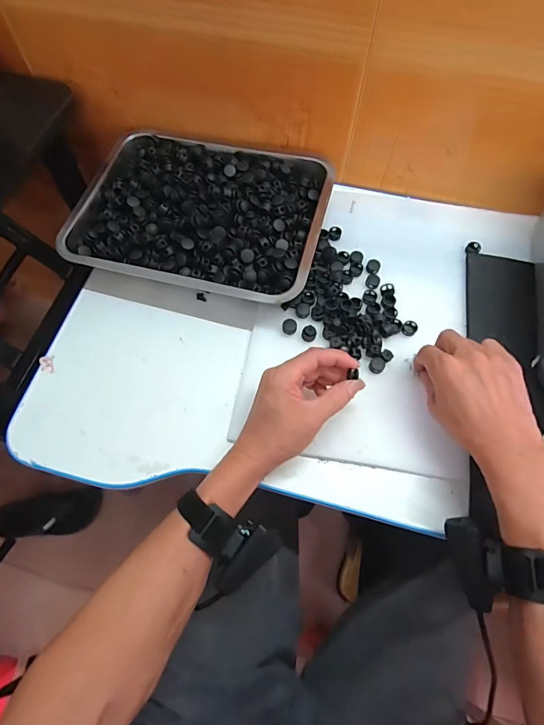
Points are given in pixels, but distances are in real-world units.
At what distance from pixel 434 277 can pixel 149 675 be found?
0.51 metres

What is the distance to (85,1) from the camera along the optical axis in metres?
0.47

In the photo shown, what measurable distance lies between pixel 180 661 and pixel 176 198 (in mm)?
532

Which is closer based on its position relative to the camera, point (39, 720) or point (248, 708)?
point (39, 720)

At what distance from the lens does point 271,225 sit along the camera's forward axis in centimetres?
50.8

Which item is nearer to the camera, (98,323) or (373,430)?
(373,430)

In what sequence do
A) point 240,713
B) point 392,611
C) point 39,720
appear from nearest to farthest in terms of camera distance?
1. point 39,720
2. point 240,713
3. point 392,611

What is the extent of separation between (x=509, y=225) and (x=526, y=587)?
0.45 meters

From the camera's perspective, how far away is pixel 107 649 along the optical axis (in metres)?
0.30

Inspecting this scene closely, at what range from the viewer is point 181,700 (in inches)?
16.34

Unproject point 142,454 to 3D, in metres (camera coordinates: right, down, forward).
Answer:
(-0.139, 0.099, 0.437)

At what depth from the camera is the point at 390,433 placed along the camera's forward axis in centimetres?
43.7

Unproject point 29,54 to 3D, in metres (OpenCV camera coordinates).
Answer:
(-0.328, -0.416, 0.537)

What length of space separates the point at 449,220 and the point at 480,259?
7.2 centimetres

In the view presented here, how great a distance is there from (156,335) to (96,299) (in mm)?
95

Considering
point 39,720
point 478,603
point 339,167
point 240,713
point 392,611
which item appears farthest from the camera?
point 339,167

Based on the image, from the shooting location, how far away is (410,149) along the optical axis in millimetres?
539

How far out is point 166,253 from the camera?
1.616 ft

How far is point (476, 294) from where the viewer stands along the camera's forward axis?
509mm

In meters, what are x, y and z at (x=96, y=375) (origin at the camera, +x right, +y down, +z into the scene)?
(-0.205, 0.015, 0.473)

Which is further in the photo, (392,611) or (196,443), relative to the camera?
(392,611)

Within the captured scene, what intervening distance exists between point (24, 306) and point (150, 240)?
2.989 feet

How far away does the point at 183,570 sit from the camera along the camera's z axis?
0.34 meters
